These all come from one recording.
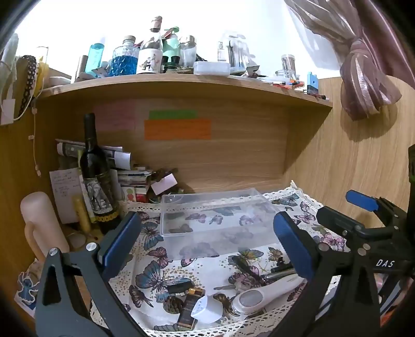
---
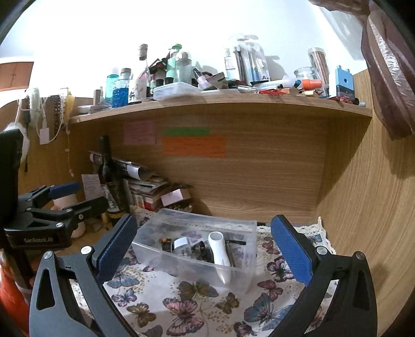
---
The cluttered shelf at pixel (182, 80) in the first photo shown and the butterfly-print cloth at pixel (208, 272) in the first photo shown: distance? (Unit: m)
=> 0.345
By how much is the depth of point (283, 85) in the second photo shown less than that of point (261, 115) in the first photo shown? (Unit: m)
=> 0.312
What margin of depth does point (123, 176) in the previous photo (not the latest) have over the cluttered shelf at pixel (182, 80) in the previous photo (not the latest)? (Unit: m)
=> 0.117
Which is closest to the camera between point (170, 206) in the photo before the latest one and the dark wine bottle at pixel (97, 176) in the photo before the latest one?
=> dark wine bottle at pixel (97, 176) in the photo before the latest one
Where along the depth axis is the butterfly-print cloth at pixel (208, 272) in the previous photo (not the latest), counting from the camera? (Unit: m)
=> 0.246
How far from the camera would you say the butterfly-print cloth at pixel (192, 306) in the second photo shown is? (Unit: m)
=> 0.211
